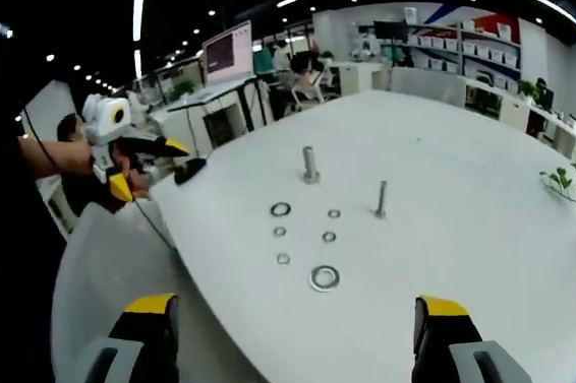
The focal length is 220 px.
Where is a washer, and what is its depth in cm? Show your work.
Pixel: (323, 269)
Edges: (310, 278), (339, 278)
Apparent size = 339 − 310 = 29 px
True size ≈ 3.3 cm
Distance = focal length × true size / apparent size = 220 × 3.3 / 29 = 25.0 cm
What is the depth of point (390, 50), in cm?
254.2
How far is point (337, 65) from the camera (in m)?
2.704
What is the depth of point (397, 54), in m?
2.507
